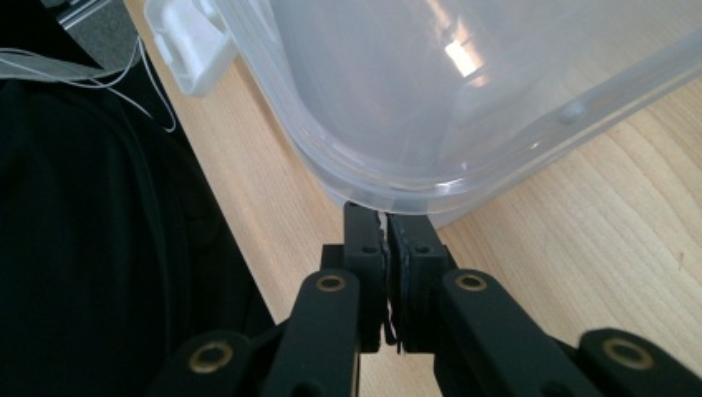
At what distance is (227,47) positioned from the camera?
0.17 m

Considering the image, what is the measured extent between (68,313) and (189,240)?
86 mm

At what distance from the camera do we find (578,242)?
0.20 metres

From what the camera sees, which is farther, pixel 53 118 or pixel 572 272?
pixel 53 118

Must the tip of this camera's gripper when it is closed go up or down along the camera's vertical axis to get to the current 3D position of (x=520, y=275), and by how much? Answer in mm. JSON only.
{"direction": "down", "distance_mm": 35}

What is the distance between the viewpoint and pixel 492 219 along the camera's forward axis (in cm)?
21.3

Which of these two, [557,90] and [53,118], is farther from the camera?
[53,118]

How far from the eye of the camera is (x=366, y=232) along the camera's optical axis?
0.304ft

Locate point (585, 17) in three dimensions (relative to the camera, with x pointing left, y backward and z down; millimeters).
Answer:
(-148, -224, -115)

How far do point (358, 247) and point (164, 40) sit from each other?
0.597 feet

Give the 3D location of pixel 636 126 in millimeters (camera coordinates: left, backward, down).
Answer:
(-168, -208, -43)

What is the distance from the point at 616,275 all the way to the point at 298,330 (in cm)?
20.8

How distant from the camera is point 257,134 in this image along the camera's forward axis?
254 mm

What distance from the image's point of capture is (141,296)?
24.3 cm

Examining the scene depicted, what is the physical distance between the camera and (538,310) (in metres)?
0.20

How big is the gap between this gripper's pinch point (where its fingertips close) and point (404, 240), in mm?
25

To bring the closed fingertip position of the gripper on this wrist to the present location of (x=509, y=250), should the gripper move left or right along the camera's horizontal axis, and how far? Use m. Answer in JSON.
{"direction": "right", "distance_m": 0.084}

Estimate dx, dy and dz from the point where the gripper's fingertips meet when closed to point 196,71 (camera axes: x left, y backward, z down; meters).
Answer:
(0.091, -0.079, -0.077)

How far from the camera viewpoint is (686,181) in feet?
0.65

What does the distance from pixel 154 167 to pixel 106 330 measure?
13.0 centimetres

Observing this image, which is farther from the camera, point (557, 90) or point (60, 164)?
point (60, 164)

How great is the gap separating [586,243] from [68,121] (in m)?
0.37

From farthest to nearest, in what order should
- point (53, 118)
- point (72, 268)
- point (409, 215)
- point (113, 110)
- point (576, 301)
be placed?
point (113, 110)
point (53, 118)
point (72, 268)
point (576, 301)
point (409, 215)

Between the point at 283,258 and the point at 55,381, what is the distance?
0.14m

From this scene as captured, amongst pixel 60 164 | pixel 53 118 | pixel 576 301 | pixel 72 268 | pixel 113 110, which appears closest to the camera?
pixel 576 301

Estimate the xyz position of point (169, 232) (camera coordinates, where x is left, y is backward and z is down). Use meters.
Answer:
(0.135, -0.269, 0.025)

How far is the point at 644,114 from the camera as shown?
20.8cm
